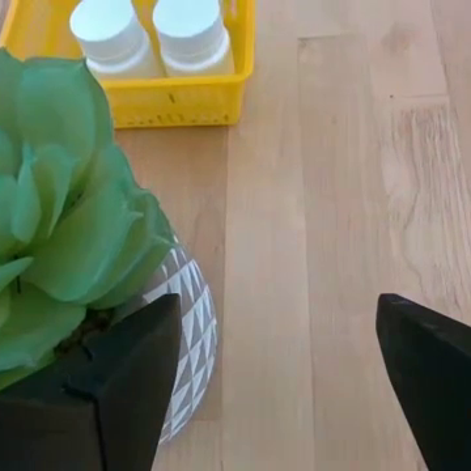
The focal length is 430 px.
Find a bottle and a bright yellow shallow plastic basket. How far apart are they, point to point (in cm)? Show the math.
Bottle: pixel (107, 30), depth ≈ 22.4 cm
Bright yellow shallow plastic basket: pixel (186, 100), depth ≈ 24.5 cm
Difference across the image ≈ 4.9 cm
Depth difference = 24.5 - 22.4 = 2.1 cm
Distance = √(difference across the image² + depth difference²) = √(4.9² + 2.1²) = 5.3 cm
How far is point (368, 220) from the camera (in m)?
0.243
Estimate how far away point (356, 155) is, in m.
0.259
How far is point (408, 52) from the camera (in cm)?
28.2
